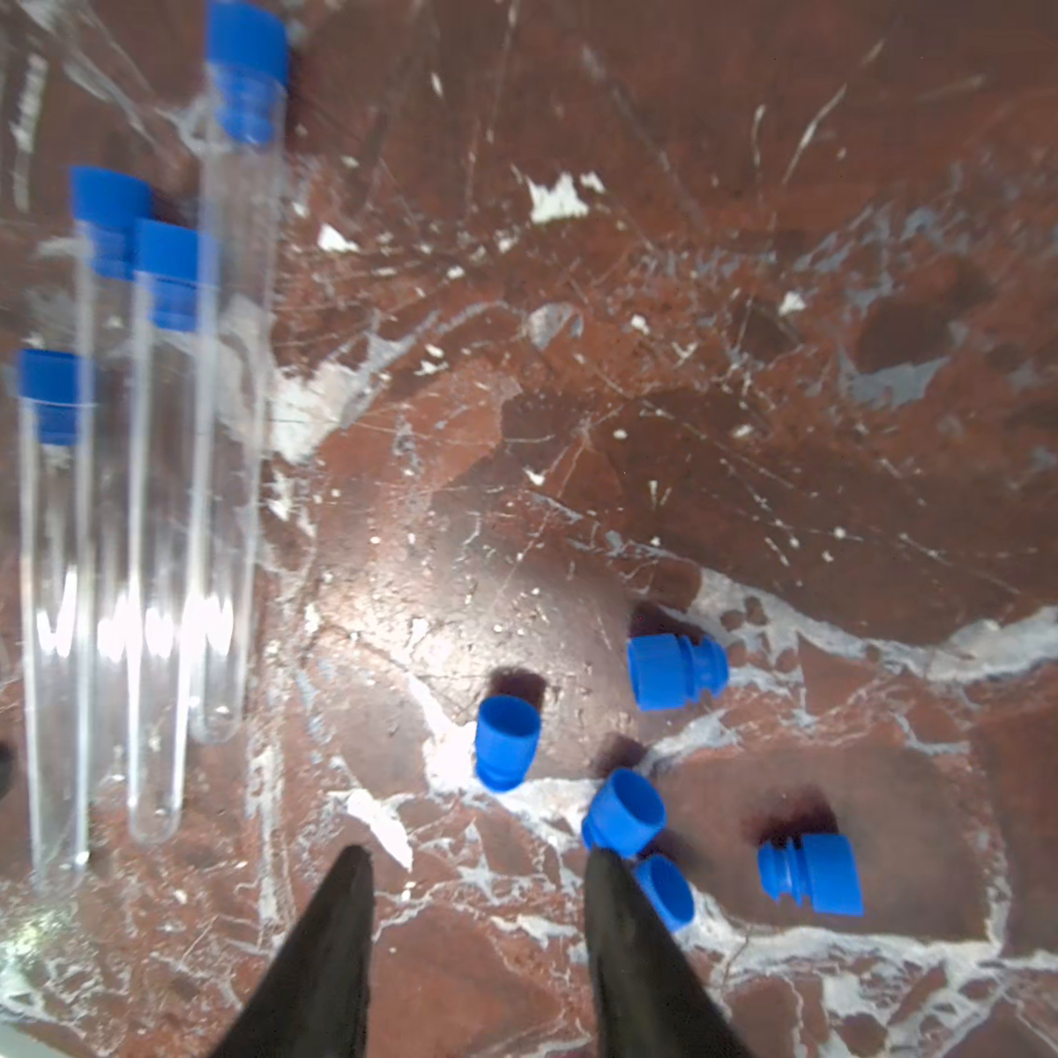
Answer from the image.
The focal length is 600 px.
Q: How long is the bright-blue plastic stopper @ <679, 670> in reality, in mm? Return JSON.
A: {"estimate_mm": 21}
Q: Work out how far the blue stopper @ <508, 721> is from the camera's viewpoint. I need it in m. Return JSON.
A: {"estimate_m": 0.145}
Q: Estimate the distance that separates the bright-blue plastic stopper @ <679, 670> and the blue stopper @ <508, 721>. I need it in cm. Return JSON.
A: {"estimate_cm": 4.2}
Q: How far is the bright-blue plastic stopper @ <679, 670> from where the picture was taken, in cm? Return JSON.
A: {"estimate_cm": 13.0}
